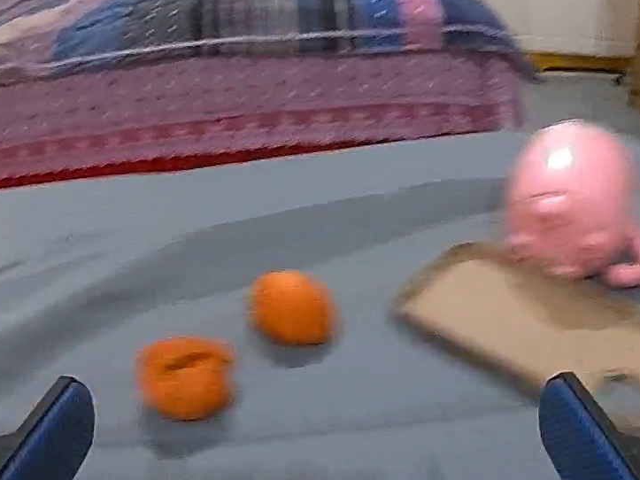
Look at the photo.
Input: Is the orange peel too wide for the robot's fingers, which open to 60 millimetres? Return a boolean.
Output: False
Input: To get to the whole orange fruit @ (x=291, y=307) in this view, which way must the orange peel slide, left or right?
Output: Right.
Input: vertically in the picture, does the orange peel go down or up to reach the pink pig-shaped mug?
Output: Up.
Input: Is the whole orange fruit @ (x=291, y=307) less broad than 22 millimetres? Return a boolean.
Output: False
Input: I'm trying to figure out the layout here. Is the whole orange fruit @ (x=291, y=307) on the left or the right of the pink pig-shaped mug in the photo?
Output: Left.
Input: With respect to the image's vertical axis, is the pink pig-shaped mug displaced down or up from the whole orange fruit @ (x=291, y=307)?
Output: Up.
